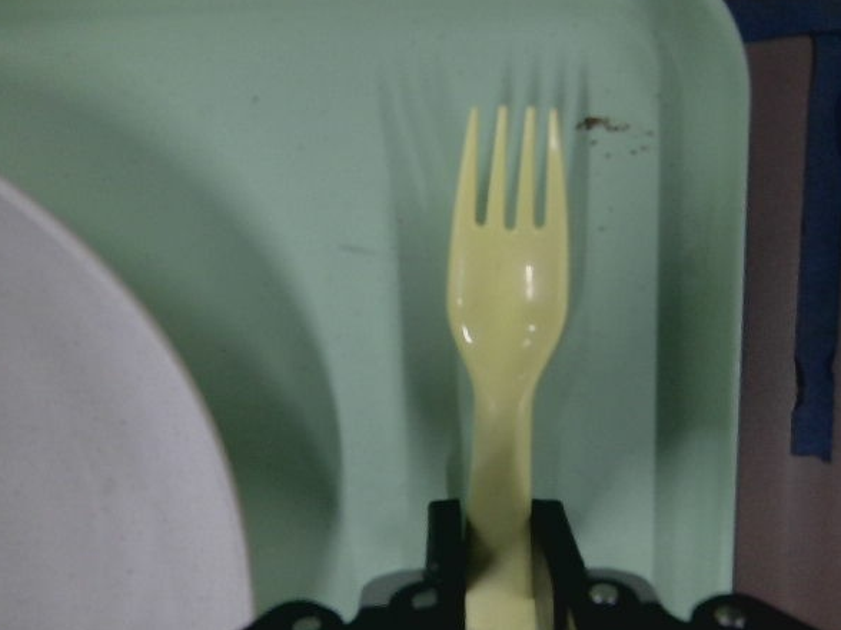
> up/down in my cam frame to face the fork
up
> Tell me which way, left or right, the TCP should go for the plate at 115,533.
left
